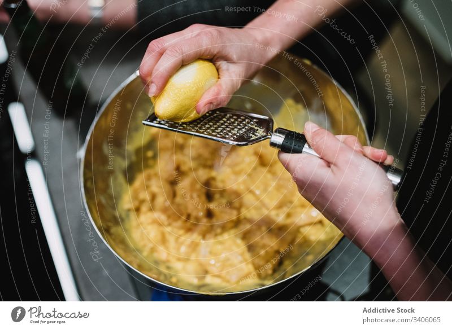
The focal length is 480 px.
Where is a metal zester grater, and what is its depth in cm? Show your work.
Pixel: (249, 134)
Endpoints: (152, 114), (403, 172)
Size in the image = sqrt((403 - 152)^2 + (172 - 114)^2) = 258 px
True size: about 23.5 cm
Distance from the camera = focal length * true size / size in the image = 480 * 23.5 / 258 = 43.7 cm
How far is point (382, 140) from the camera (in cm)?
53.2
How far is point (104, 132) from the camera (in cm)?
47.1
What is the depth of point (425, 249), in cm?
45.5
